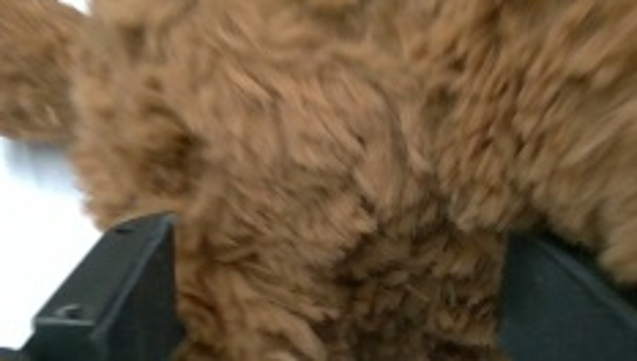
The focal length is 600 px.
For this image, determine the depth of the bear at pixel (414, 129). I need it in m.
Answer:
I'd estimate 0.092 m.
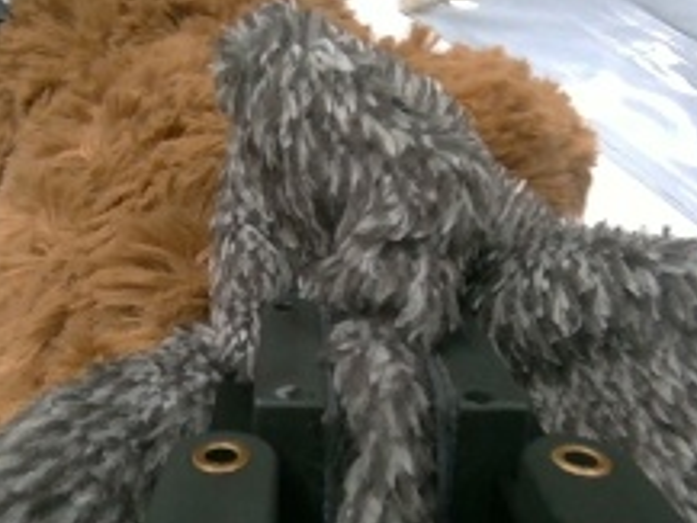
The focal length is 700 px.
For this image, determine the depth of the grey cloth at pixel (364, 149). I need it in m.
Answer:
I'd estimate 0.098 m.
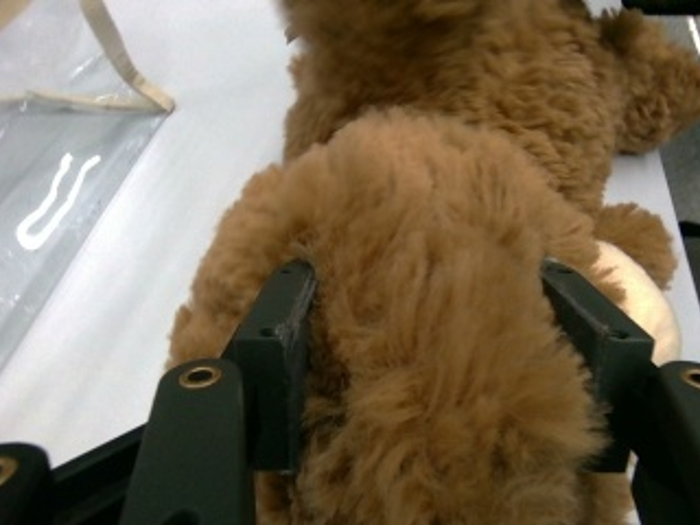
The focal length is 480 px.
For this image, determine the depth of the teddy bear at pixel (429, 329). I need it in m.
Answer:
I'd estimate 0.083 m.
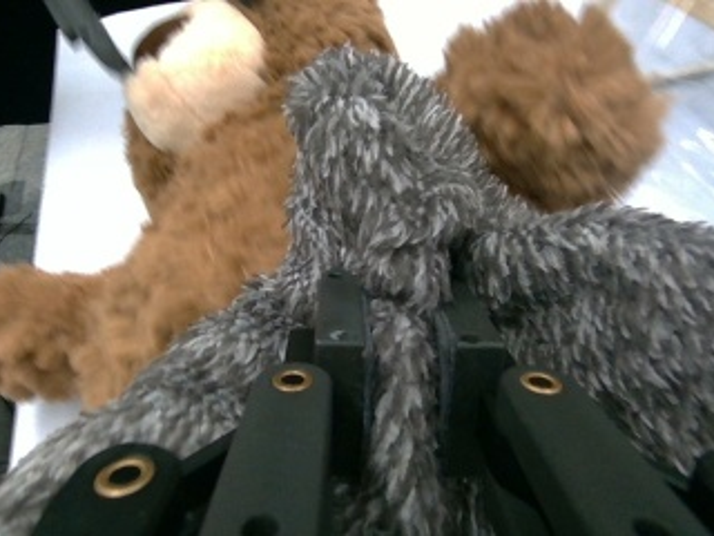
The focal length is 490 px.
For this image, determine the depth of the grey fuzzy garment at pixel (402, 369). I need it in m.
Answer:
I'd estimate 0.079 m.
